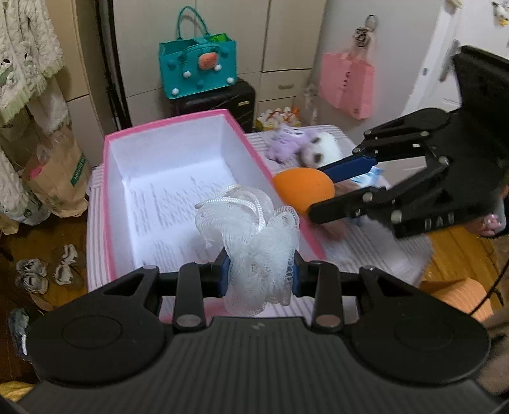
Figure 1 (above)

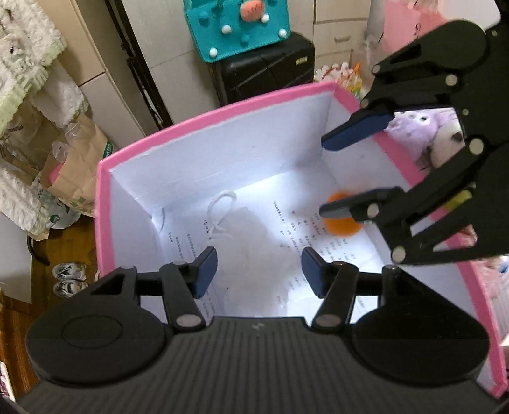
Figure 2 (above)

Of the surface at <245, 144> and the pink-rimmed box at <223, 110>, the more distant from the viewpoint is the surface at <245, 144>.
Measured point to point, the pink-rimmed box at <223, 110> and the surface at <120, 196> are 11 cm apart.
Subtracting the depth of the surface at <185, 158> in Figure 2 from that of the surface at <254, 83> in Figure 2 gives 51 cm.
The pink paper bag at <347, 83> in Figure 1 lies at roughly 96 cm from the camera.
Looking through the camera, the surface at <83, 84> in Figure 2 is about 69 cm away.
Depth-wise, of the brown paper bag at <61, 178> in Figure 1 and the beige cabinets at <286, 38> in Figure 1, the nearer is the brown paper bag.
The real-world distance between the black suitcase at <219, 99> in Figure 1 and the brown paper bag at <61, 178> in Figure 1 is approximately 74 cm.
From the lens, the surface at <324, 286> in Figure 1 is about 8 cm away.
